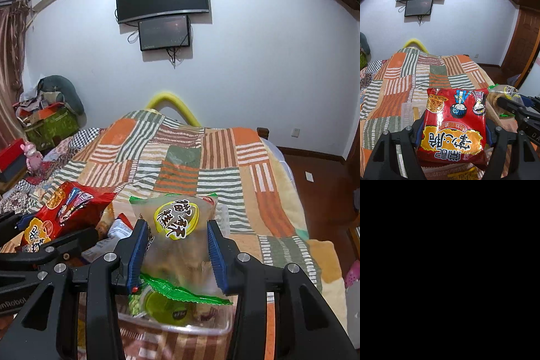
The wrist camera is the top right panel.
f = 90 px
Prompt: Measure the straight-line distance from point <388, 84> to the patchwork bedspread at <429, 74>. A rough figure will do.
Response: 10 inches

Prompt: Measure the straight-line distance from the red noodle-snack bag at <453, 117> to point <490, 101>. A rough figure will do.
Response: 3 inches

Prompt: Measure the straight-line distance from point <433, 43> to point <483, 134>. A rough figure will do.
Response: 58 inches

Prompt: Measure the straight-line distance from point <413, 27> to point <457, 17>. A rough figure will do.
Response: 28 inches

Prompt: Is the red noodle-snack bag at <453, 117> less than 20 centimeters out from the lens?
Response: Yes

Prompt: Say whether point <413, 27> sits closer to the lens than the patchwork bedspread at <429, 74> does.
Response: No

